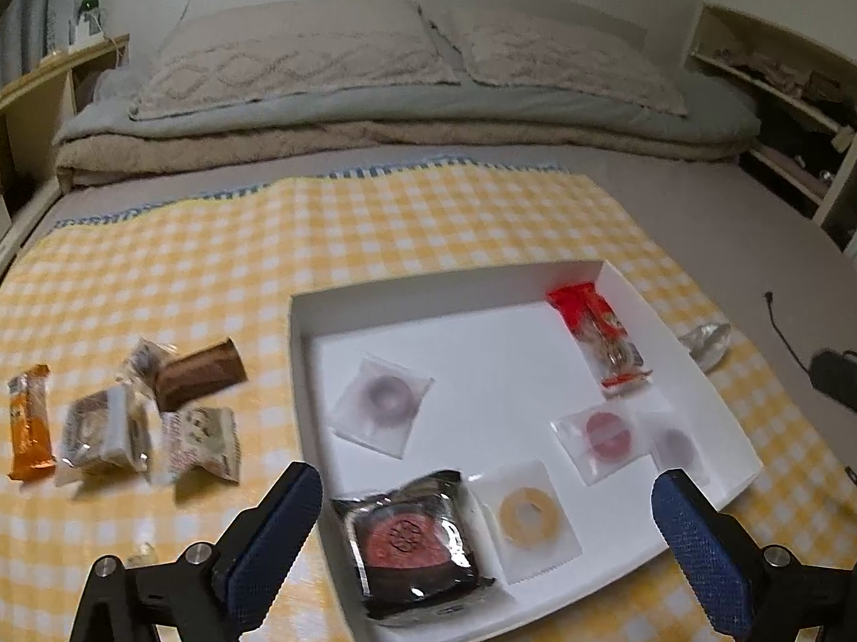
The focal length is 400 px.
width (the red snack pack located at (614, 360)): 4.6 centimeters.
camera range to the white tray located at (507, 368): 34.2 centimeters.
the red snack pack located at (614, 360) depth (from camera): 33.9 centimeters.
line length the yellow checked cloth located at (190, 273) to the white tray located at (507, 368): 35.8 centimeters.
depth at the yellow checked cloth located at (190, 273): 34.6 centimeters.
